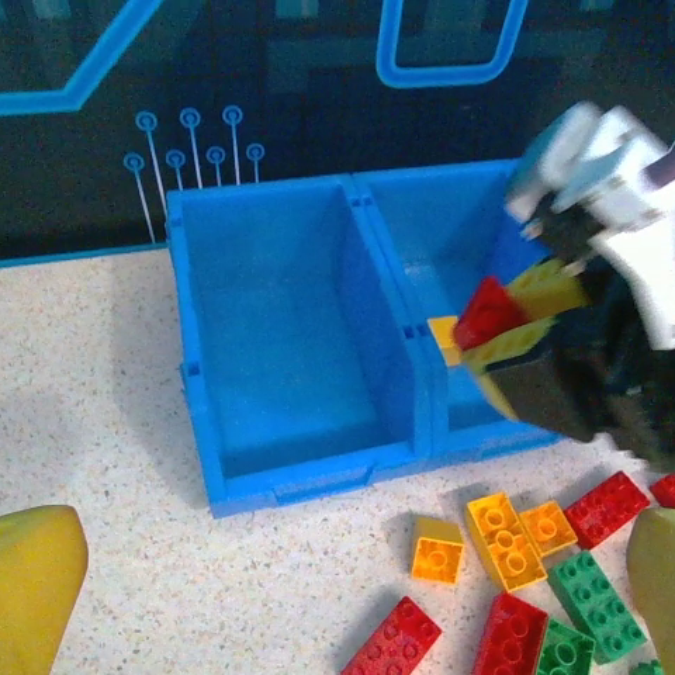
Operator: Width across the yellow lego at pixel (438, 540), please.
Robot: around 3.4 cm
Operator: Width of the yellow brick at pixel (509, 558) please.
Robot: around 3.6 cm
Operator: Estimate the distance between the camera and the yellow brick at pixel (509, 558).
Robot: around 38.0 cm
Operator: How far is the red lego at pixel (407, 633) from where the picture was taken?
Robot: around 34.4 cm
